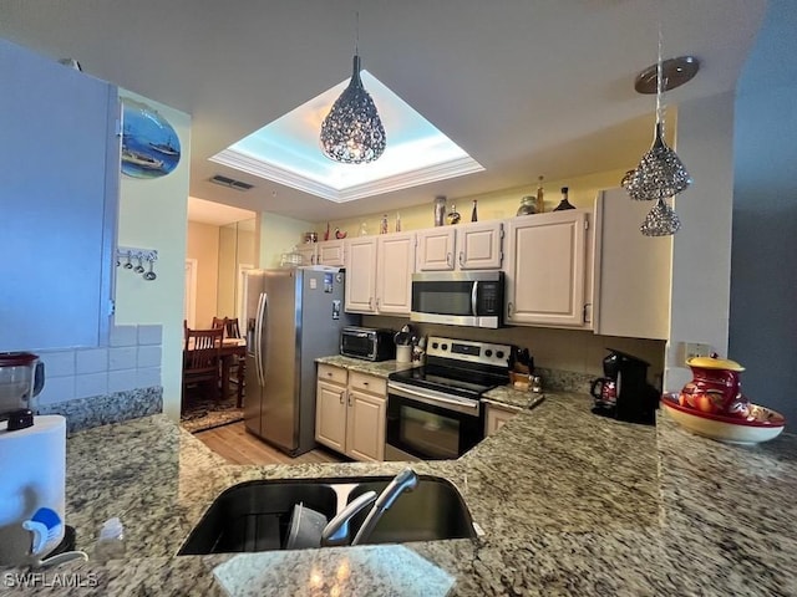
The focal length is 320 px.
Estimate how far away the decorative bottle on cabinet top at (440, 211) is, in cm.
274.8
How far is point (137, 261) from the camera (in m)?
1.543
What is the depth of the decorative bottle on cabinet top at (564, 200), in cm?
211.5
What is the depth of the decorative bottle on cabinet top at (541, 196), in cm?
234.0
